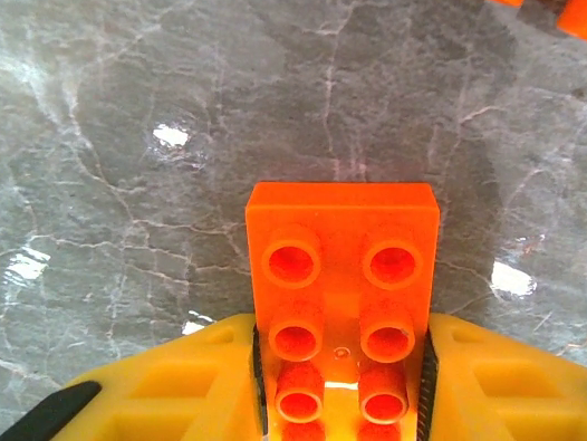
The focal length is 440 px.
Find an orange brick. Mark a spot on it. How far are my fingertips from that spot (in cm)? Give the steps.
Where the fingertips would meet: pixel (342, 336), depth ≈ 9.4 cm
Orange brick: pixel (344, 251), depth ≈ 7.3 cm
Ahead = object depth - fingertip depth = 7.3 - 9.4 = -2.1 cm
Right of the fingertips ≈ 0.0 cm
Down from the fingertips ≈ -2.2 cm
Total distance = sqrt(ahead^2 + right^2 + down^2) = sqrt((-2.1)^2 + 0.0^2 + (-2.2)^2) = 3.0 cm
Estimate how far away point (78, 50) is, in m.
0.07
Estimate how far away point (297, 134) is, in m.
0.07
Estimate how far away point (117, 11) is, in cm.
6.8
